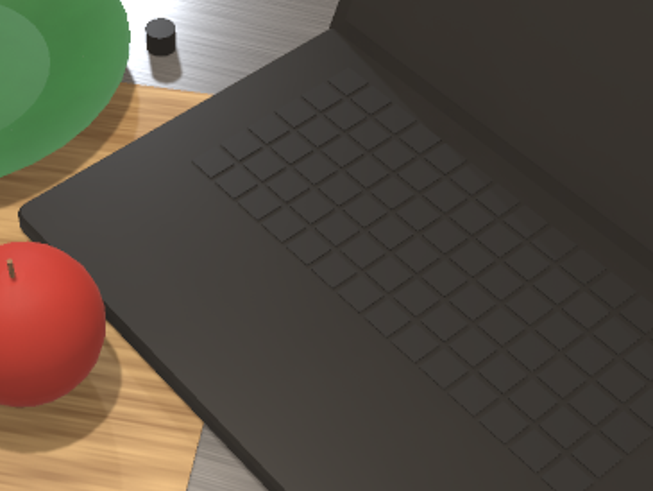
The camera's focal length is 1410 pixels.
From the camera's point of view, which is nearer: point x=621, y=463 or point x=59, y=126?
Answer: Point x=621, y=463 is closer to the camera.
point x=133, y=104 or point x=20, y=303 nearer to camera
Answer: The closer one is point x=20, y=303.
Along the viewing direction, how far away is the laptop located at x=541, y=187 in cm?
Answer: Approximately 73.5 cm.
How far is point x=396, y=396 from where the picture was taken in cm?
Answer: Around 64.8 cm.
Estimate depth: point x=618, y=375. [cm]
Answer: 65.9 cm from the camera.
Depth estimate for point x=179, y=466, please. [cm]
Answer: Looks like 63.3 cm.
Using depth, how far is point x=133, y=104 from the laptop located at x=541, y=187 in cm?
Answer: The distance is about 22.8 cm.
